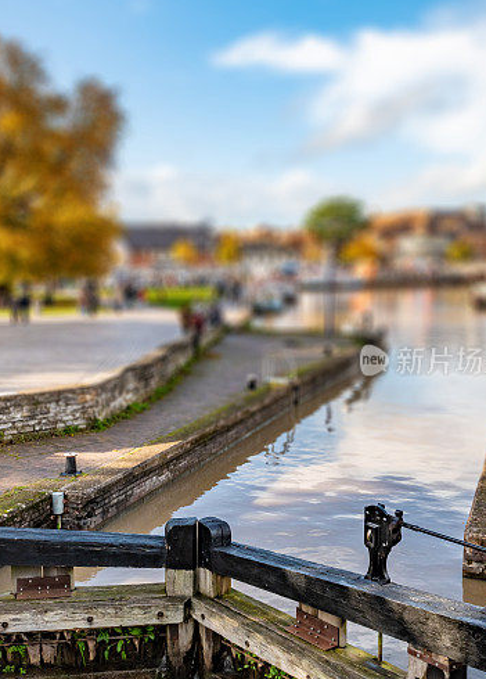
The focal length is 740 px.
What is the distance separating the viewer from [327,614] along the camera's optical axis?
21.2ft

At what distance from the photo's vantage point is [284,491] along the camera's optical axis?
44.7 feet

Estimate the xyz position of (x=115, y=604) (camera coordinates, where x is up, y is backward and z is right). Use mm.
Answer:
(-2576, -7023, -1237)

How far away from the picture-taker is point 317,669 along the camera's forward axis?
6.19 m

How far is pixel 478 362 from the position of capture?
3340cm

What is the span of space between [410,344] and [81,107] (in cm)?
2278

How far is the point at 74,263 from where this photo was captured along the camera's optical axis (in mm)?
34257

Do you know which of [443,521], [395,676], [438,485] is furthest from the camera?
[438,485]

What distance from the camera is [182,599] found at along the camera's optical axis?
7.22 m

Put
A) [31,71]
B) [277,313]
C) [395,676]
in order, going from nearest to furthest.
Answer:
[395,676] → [31,71] → [277,313]

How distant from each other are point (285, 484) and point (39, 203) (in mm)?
24667

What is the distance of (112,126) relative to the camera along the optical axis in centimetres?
3678

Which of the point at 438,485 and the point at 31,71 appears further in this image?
the point at 31,71

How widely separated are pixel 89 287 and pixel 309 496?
81.3 feet

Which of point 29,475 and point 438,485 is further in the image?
point 438,485

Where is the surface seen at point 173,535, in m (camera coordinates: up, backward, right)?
(-1.92, -7.13, -0.68)

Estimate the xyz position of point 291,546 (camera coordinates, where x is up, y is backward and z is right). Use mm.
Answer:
(-2972, -10559, 689)

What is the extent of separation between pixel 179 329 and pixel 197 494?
18854 mm

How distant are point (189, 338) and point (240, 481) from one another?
12.1m

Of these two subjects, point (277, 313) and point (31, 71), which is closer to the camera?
point (31, 71)

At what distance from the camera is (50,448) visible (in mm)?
13045

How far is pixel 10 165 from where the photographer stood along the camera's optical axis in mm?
33480

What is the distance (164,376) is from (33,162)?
16899mm
